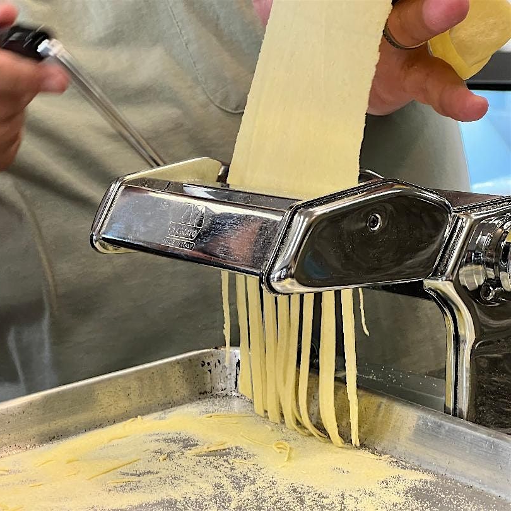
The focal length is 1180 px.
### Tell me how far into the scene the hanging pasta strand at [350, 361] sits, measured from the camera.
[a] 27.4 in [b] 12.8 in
a

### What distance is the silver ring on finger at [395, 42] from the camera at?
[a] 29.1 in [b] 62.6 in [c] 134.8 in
a

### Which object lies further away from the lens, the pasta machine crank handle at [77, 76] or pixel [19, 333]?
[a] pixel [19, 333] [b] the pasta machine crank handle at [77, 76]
a

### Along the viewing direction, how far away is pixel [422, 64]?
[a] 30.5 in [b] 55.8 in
a

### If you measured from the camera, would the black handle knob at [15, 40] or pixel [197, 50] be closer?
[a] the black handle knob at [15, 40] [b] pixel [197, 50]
a

